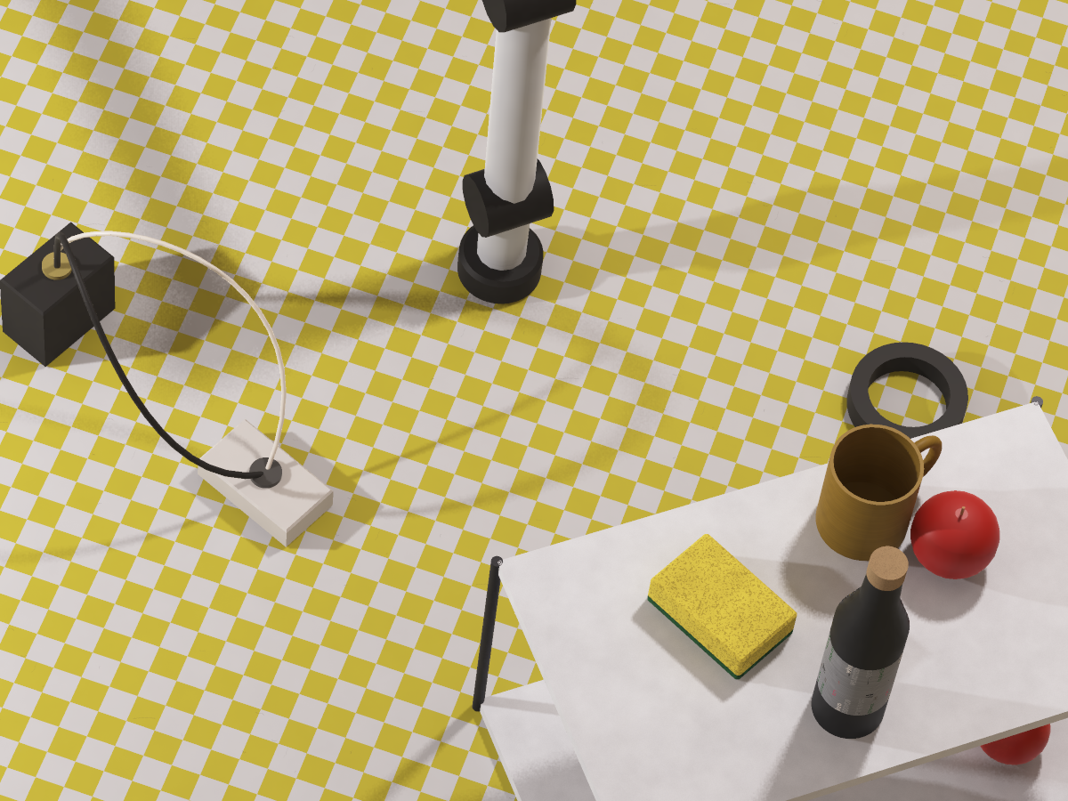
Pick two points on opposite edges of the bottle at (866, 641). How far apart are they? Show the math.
Real size ≈ 6.0 cm
Opposite edges: (829, 631), (903, 652)
Apparent size = √((903 - 829)² + (652 - 631)²) = 77 px
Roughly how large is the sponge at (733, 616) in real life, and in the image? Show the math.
Real size ≈ 10.9 cm
Opposite edges: (672, 561), (771, 650)
Apparent size = √((771 - 672)² + (650 - 561)²) = 133 px
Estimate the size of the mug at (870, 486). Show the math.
Real size ≈ 11.4 cm
Opposite edges: (842, 554), (895, 429)
Apparent size = √((895 - 842)² + (554 - 429)²) = 136 px
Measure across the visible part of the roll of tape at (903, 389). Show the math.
Real size ≈ 10.7 cm
Opposite edges: (851, 378), (966, 402)
Apparent size = √((966 - 851)² + (402 - 378)²) = 117 px
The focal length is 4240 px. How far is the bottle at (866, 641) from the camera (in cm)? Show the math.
Distance = focal length × real size / apparent size = 4240 × 6.0 / 77 = 330.4 cm
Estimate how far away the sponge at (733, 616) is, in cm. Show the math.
Distance = focal length × real size / apparent size = 4240 × 10.9 / 133 = 347.5 cm
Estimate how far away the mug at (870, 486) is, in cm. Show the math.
Distance = focal length × real size / apparent size = 4240 × 11.4 / 136 = 355.4 cm
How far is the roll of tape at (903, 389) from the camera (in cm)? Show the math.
Distance = focal length × real size / apparent size = 4240 × 10.7 / 117 = 387.8 cm
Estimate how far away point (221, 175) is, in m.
3.986
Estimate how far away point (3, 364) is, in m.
3.856
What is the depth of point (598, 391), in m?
3.888
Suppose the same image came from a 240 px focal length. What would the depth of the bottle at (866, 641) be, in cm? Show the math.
Distance = focal length × real size / apparent size = 240 × 6.0 / 77 = 18.7 cm
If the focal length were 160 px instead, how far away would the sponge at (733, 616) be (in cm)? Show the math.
Distance = focal length × real size / apparent size = 160 × 10.9 / 133 = 13.1 cm
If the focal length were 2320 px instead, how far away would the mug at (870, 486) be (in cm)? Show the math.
Distance = focal length × real size / apparent size = 2320 × 11.4 / 136 = 194.5 cm
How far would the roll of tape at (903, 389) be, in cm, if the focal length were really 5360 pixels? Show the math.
Distance = focal length × real size / apparent size = 5360 × 10.7 / 117 = 490.2 cm
